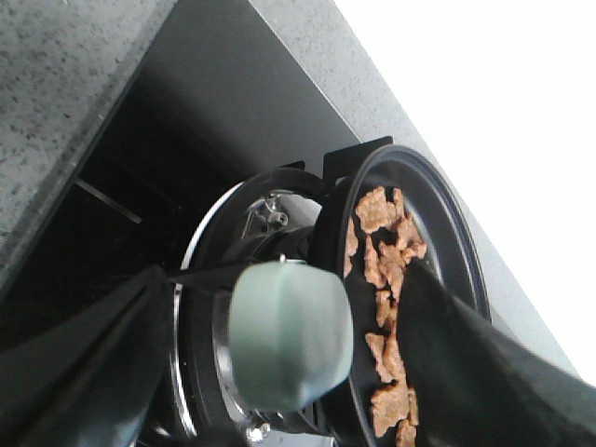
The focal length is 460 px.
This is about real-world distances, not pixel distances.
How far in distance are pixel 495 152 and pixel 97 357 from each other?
0.50 meters

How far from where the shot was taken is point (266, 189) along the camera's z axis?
0.25 m

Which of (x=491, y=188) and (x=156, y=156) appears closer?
(x=156, y=156)

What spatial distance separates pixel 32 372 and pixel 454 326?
73mm

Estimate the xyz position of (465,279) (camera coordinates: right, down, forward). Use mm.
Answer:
(104, 48, 285)

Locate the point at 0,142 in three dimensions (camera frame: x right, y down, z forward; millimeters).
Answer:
(-107, -22, 165)

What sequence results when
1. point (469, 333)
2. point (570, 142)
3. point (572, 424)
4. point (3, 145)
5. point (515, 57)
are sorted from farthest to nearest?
point (570, 142)
point (515, 57)
point (3, 145)
point (469, 333)
point (572, 424)

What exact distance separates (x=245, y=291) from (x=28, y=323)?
106 millimetres

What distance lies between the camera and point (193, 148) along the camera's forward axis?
9.22 inches

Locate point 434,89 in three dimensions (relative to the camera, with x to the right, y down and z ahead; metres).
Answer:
(0.132, -0.110, 0.448)

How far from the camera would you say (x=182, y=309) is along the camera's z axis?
203 millimetres

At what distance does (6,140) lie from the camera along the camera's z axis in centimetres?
16.7

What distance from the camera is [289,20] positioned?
1.080ft

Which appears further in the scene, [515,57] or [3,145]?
[515,57]

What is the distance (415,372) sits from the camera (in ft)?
0.34

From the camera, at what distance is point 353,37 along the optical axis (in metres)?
0.41

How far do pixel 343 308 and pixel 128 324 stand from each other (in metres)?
0.05

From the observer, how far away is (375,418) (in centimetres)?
20.2

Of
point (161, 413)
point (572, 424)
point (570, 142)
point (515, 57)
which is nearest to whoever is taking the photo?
point (572, 424)

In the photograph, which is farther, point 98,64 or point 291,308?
point 98,64

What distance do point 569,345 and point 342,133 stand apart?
780mm

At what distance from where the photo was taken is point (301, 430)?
21.7 centimetres

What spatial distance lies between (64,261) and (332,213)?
0.10 meters
